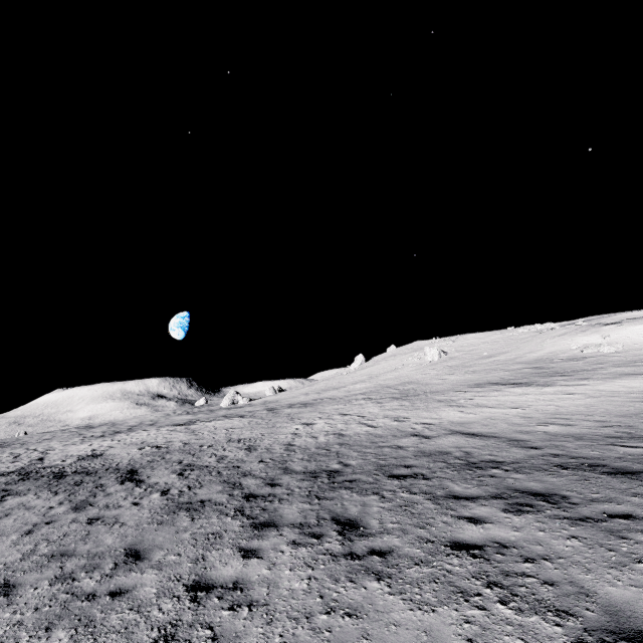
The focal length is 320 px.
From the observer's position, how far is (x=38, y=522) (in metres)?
8.83

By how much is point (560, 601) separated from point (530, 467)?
5.60m

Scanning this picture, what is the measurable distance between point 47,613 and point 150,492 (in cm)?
630

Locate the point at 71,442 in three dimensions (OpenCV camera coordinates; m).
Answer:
(-26.06, 12.64, 33.56)

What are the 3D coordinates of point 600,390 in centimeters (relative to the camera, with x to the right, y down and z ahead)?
(1562, 386, 1802)

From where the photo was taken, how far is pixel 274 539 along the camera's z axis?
6.15m

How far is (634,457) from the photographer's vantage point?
27.3 ft

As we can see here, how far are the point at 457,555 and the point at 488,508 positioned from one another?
6.31ft

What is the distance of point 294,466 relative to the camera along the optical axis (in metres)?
11.7

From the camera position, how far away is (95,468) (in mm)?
16516

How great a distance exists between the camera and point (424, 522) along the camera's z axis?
607 cm

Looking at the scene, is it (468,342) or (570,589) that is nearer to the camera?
(570,589)

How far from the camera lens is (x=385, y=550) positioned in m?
5.27

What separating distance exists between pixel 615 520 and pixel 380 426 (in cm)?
1255

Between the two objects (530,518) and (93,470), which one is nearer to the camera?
(530,518)

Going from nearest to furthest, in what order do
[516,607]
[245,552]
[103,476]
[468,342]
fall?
1. [516,607]
2. [245,552]
3. [103,476]
4. [468,342]

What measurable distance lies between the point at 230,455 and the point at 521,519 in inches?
503

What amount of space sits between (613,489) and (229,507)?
8549 mm

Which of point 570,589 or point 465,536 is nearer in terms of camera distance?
point 570,589

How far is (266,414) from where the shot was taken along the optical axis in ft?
106

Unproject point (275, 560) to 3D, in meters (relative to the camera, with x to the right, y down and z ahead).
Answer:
(-0.76, 3.99, 5.37)

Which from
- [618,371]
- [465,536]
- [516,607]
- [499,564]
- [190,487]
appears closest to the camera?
[516,607]

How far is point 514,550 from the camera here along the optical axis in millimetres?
4828
